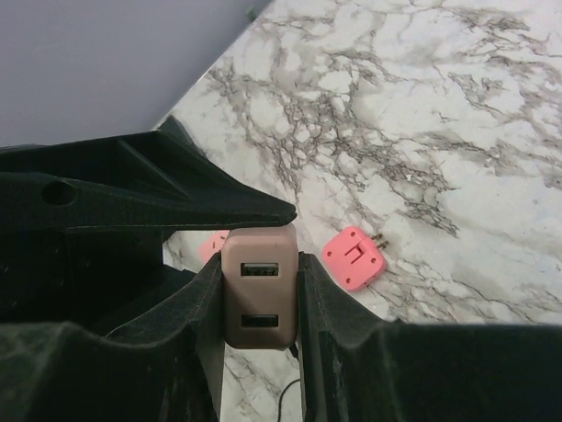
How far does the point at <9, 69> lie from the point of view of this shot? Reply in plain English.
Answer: 0.579 meters.
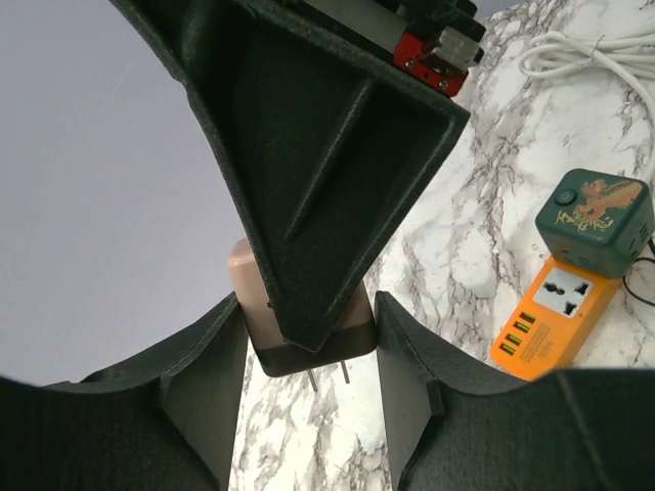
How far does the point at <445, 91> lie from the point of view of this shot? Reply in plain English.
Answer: 0.103 meters.
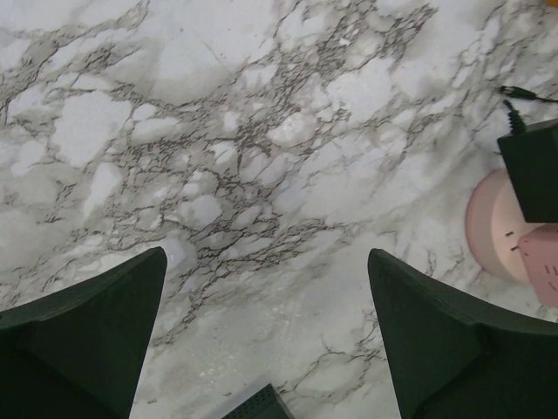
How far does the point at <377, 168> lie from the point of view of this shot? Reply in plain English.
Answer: 0.280 meters.
